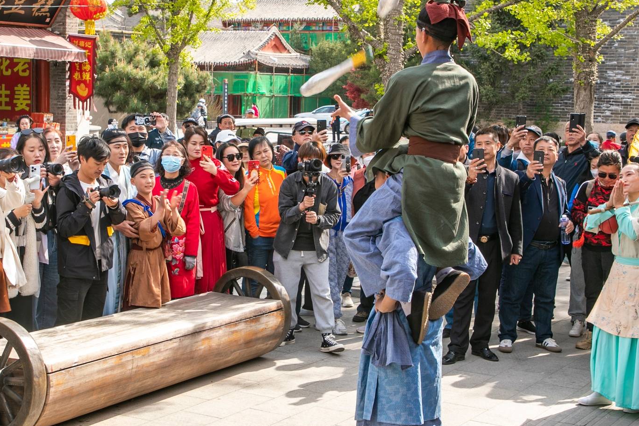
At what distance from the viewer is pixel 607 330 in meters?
6.56

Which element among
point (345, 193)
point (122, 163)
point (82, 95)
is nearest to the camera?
point (122, 163)

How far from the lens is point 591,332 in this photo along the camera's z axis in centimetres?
853

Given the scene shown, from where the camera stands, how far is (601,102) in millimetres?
27519

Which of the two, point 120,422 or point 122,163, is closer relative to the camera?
point 120,422

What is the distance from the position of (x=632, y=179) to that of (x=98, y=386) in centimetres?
390

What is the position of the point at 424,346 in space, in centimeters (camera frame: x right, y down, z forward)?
(50, 64, 450)

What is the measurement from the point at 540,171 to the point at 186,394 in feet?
12.8

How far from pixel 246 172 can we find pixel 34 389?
141 inches

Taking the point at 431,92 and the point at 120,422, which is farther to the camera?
the point at 120,422

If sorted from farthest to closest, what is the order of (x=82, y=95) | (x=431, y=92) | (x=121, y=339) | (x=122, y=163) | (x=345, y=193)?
(x=82, y=95)
(x=345, y=193)
(x=122, y=163)
(x=121, y=339)
(x=431, y=92)

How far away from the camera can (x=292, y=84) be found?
43.3 m

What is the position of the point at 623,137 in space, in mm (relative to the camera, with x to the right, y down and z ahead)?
(6114, -1521, 19024)

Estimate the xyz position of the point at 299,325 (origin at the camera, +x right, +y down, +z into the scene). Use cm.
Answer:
(-19, 105, 874)

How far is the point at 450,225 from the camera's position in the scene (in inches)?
172

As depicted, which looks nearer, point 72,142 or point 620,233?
point 620,233

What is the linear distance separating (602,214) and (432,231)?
10.1 ft

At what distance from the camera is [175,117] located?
919 inches

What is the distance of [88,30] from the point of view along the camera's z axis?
18.9 metres

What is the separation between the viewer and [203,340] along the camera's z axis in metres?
6.58

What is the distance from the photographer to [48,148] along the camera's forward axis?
8.09 metres

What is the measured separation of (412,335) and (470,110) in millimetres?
1116

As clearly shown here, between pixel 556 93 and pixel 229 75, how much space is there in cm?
1828
